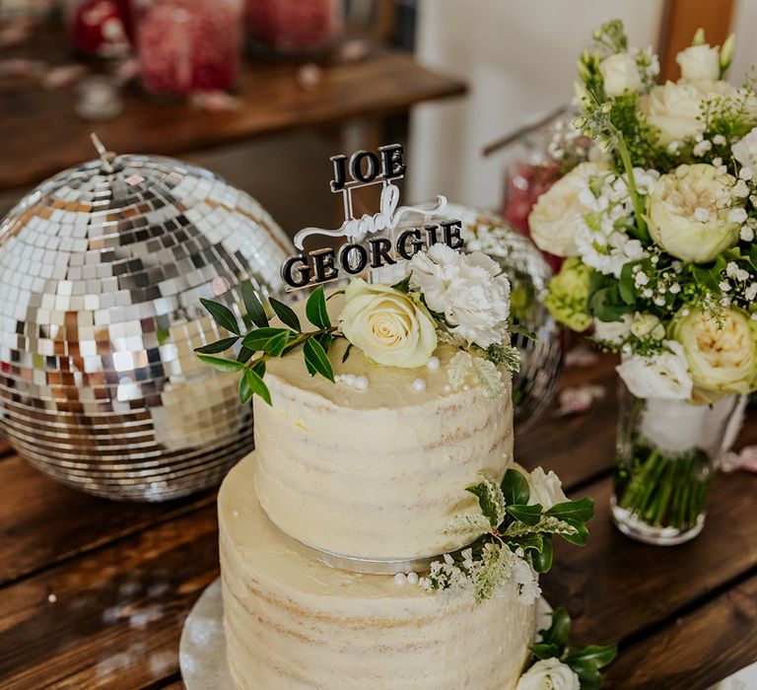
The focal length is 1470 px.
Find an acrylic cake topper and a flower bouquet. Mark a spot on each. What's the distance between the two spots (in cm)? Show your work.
Acrylic cake topper: pixel (368, 227), depth ~ 103.3 cm
Flower bouquet: pixel (663, 265), depth ~ 112.8 cm
Difference across the image ~ 22.7 cm
Depth difference = 112.8 - 103.3 = 9.5 cm
Total distance = sqrt(difference across the image**2 + depth difference**2) = sqrt(22.7**2 + 9.5**2) = 24.6 cm
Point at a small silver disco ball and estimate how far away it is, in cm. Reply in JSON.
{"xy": [522, 307], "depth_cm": 129.9}
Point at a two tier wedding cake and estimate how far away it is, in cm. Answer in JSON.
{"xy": [384, 483], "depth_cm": 99.2}
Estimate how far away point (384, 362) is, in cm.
98.8
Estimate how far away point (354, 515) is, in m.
1.007
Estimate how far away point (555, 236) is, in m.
1.199
